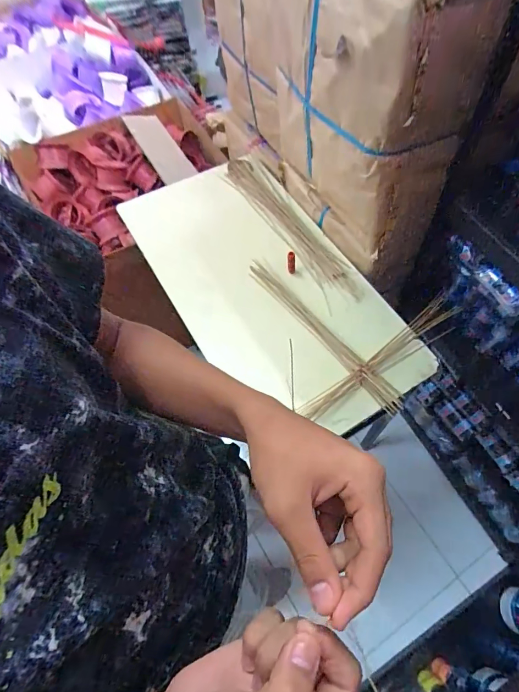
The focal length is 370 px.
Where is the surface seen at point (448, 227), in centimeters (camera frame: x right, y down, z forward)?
(41.0, -24.9, 75.0)

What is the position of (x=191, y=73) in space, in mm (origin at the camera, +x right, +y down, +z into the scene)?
(-371, -1636, 2411)

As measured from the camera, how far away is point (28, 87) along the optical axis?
1.756 m

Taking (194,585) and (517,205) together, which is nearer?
(194,585)

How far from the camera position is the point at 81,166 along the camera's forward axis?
142.1 cm

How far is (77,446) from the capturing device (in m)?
0.236

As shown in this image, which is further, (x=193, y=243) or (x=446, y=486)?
(x=446, y=486)

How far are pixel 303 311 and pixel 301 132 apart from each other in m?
0.375

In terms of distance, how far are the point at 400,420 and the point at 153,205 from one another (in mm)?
1096

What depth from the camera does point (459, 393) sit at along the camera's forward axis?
97.0 centimetres

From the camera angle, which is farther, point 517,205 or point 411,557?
point 411,557

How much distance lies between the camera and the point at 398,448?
1.355m

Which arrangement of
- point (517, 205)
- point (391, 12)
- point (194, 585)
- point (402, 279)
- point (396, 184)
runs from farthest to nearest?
point (402, 279)
point (517, 205)
point (396, 184)
point (391, 12)
point (194, 585)

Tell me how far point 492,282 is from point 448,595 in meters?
1.038

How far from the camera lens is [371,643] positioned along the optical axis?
1.062 meters

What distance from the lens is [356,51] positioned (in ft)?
1.729

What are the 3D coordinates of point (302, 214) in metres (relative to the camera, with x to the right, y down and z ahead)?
(0.122, -0.332, 0.954)

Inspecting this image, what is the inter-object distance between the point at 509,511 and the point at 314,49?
1301mm

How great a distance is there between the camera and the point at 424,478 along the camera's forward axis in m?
1.289

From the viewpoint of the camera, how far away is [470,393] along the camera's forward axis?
3.090 feet

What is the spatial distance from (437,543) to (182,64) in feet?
9.103

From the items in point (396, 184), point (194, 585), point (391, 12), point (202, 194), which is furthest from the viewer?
point (202, 194)

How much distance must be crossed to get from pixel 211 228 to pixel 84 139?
83.7cm
